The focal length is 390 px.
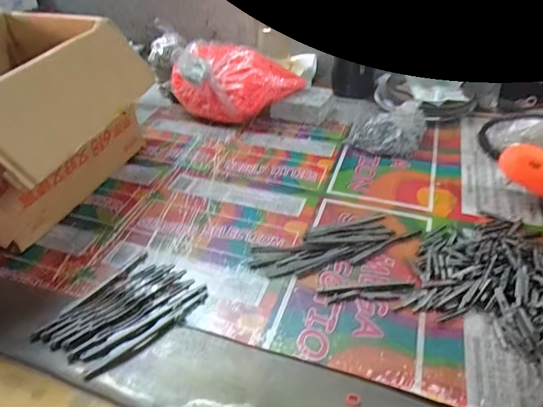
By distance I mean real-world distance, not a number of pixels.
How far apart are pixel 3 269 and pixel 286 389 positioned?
10.81 inches

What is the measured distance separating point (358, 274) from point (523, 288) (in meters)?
0.123

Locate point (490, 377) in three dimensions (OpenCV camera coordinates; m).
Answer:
(0.145, 0.115, 0.255)

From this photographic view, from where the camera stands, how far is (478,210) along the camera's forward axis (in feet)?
1.260

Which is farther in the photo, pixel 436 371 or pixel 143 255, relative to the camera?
pixel 143 255

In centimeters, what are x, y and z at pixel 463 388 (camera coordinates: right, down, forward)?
(12.4, 11.9, 25.0)

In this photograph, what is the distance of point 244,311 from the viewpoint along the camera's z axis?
0.306 m

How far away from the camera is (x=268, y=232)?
1.229 ft

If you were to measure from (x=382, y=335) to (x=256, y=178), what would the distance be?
22.4 centimetres

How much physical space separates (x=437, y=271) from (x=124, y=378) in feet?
0.829

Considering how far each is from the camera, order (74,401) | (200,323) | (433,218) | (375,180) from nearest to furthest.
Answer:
(74,401) → (200,323) → (433,218) → (375,180)

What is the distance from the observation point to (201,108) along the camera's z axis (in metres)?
0.535

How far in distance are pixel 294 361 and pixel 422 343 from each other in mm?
94

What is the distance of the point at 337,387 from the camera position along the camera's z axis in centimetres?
25.7

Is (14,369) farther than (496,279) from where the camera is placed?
No

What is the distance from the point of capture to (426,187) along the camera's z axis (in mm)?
415

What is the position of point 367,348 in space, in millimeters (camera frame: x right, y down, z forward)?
(68, 104, 277)

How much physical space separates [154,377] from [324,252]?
169 mm

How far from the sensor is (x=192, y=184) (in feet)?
1.439

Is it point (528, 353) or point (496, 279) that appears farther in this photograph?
point (496, 279)

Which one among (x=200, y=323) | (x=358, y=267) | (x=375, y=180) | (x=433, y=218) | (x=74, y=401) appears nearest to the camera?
(x=74, y=401)

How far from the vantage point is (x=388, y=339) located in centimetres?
28.2

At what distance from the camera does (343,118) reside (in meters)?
0.540
